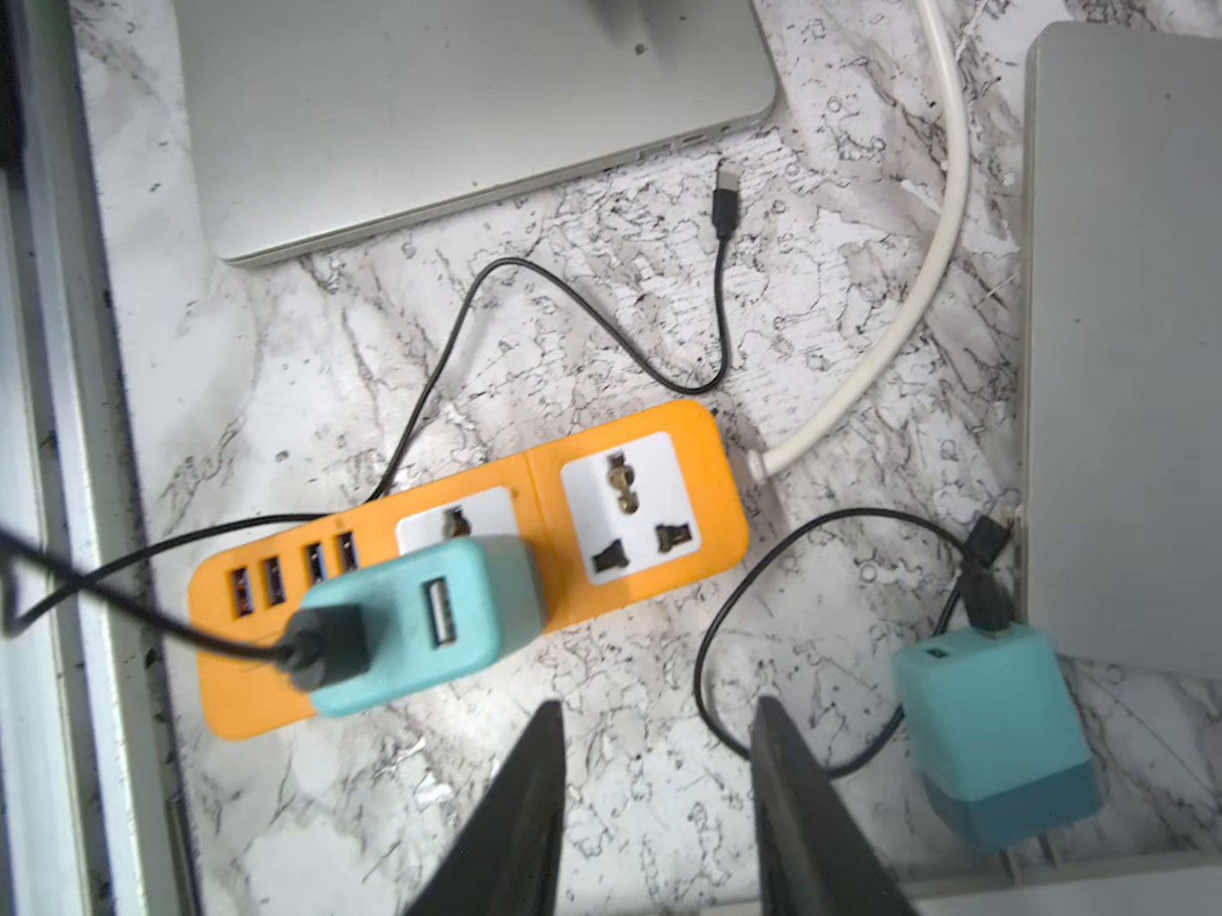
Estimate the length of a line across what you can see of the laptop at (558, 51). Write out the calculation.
Physical size ≈ 21.7 cm
Edges: (186, 93), (760, 29)
Size in pixels = √((760 - 186)² + (93 - 29)²) = 578 px
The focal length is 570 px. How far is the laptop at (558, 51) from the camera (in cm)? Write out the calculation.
Distance = focal length × physical size / size in pixels = 570 × 21.7 / 578 = 21.4 cm
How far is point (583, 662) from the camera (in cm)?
18.8
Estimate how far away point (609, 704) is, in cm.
18.6
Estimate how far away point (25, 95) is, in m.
0.227
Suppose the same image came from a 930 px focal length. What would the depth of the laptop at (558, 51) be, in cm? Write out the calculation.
Distance = focal length × physical size / size in pixels = 930 × 21.7 / 578 = 34.9 cm
